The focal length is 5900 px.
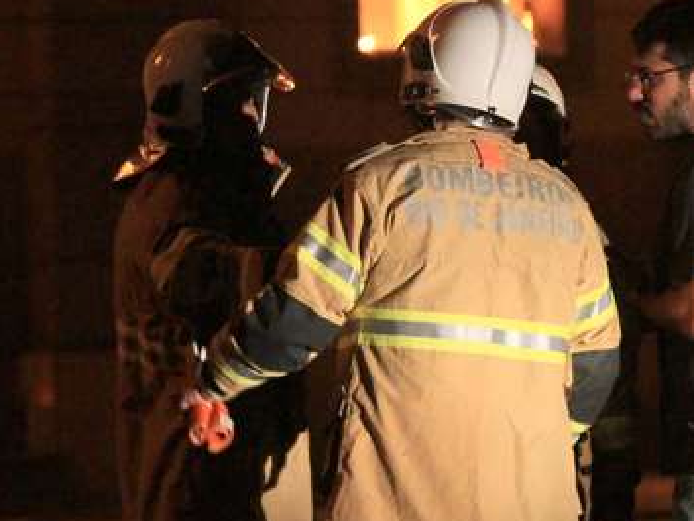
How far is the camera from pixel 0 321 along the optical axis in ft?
102

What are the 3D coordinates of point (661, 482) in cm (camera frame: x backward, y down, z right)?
(-3077, 116, 164)

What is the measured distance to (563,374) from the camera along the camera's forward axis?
38.9 feet

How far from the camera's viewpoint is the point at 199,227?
13.6 metres

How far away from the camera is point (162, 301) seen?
44.5ft

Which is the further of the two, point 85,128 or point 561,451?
point 85,128

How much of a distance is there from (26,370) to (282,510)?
54.1ft

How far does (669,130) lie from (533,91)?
1810 mm

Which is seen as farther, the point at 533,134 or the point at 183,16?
the point at 183,16

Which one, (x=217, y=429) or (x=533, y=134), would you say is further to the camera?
(x=533, y=134)

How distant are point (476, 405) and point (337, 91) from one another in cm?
1942

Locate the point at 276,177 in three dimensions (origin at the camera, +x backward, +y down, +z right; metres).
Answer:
(-14.19, -0.20, -0.17)

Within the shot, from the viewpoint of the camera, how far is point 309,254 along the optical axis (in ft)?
37.2

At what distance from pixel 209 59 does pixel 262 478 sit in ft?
3.32

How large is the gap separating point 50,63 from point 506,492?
1863 cm

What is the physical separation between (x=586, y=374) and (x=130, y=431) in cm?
208

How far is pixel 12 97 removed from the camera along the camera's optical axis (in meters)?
30.5

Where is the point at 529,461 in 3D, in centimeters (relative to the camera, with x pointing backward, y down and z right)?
(-1157, 39, 36)

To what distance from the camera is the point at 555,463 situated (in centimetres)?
1170

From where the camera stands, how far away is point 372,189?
1136 centimetres

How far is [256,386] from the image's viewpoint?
41.7 ft

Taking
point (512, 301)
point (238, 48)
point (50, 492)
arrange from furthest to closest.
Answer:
point (50, 492), point (238, 48), point (512, 301)

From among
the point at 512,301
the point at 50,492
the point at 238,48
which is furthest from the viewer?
the point at 50,492
